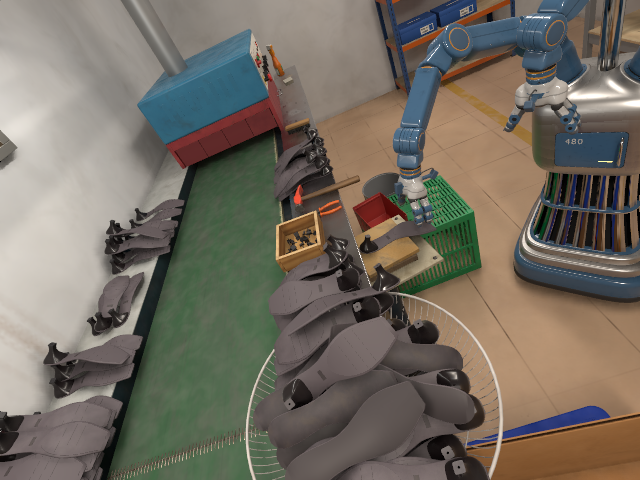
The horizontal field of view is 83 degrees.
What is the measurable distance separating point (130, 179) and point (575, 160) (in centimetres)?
188.4

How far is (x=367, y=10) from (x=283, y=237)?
294.6 centimetres

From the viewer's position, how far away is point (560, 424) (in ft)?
3.518

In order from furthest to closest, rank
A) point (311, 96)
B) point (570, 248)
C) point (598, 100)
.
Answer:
1. point (311, 96)
2. point (570, 248)
3. point (598, 100)

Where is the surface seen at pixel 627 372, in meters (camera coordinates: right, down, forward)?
(1.041, 0.449, 1.231)

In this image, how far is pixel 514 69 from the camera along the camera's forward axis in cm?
306.3

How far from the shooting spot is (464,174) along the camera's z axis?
2309 mm

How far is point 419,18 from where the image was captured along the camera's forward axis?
10.057ft

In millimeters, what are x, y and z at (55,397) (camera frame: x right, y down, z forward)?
(-737, 439, 1012)

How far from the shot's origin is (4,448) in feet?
2.592

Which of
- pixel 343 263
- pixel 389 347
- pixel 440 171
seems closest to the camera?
pixel 389 347

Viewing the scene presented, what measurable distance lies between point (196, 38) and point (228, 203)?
2348mm

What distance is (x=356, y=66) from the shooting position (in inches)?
138.44

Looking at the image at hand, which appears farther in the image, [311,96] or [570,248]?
[311,96]

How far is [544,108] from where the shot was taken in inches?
45.43

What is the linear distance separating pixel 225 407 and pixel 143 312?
0.509 m

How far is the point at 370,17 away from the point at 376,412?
139.82 inches

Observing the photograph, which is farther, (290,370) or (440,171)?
(440,171)

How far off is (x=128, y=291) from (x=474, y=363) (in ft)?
4.330

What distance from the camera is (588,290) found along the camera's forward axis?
55.46 inches

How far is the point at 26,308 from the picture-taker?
1052 mm

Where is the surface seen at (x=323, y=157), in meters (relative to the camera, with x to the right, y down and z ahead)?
(0.013, -0.314, 1.383)
